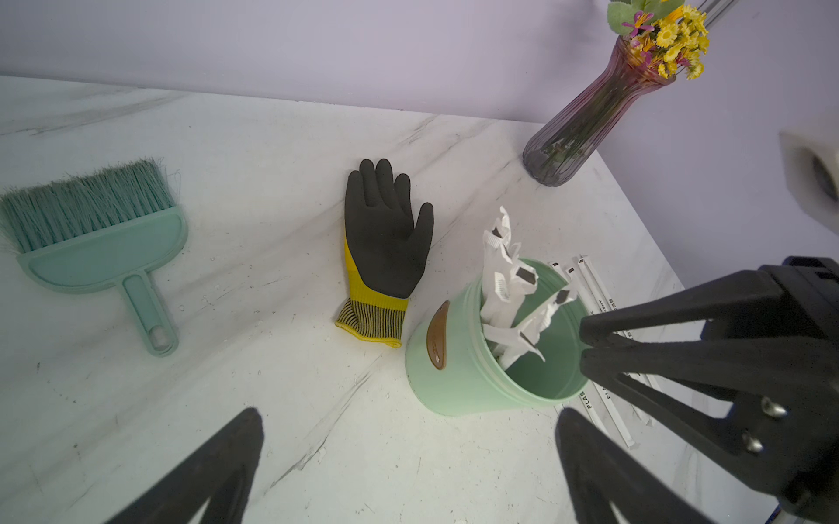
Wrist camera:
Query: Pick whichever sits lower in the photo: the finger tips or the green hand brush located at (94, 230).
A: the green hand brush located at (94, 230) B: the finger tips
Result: B
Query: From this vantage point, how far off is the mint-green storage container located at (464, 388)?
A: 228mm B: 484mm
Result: A
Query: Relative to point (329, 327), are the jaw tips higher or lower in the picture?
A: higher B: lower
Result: B
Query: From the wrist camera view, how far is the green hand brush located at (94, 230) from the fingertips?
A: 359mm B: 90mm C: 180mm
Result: A
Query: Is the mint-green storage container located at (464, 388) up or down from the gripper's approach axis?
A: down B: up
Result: A
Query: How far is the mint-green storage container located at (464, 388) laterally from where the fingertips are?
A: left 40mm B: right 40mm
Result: B
